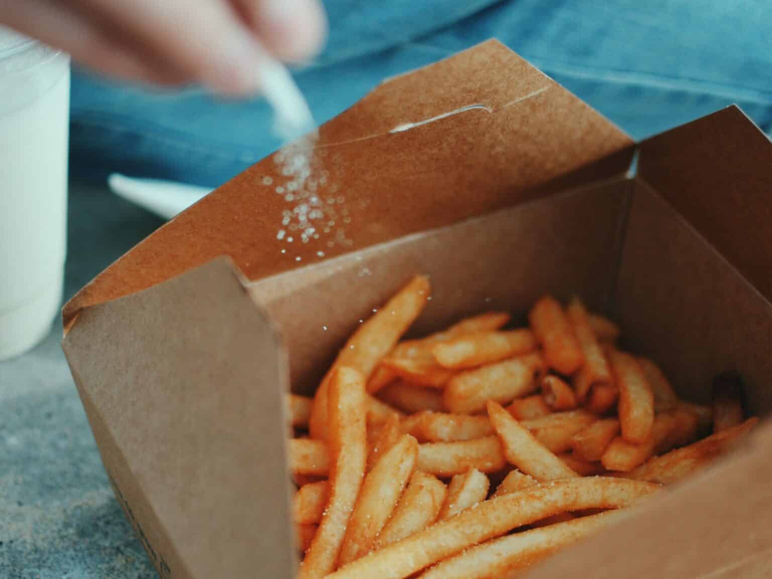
**How far would I have to move to get from the french fry @ (343,469) to the open box lid @ (396,168) in a straight line? Write numbers in words.**
one hundred three millimetres

**Which is closer: the open box lid @ (396,168), the spot at pixel (192,381)?**
the spot at pixel (192,381)

**Need depth of the french fry @ (343,469) from the camera. Write numbers in words.**
four hundred forty-seven millimetres

**Taking the spot at pixel (137,336) as the closer one, how much farther is the spot at pixel (546,235)? Write numbers in words.**
one hundred eight millimetres

